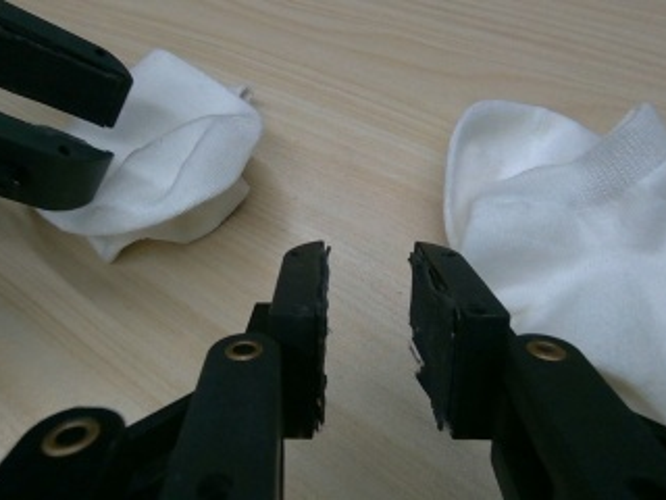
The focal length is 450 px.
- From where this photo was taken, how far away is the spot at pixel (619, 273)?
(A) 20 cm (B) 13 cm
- (B)
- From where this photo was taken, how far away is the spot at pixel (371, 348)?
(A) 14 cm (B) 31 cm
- (A)
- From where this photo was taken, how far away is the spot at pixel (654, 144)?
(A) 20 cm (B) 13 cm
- (B)
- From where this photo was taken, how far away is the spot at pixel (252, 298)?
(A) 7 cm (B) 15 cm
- (B)
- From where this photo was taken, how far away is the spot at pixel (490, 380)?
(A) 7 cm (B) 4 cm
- (A)
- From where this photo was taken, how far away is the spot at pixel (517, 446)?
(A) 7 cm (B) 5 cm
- (A)
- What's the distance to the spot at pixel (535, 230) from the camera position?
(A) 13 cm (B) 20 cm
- (A)
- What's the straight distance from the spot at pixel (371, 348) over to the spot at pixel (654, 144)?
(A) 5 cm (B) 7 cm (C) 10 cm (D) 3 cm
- (C)
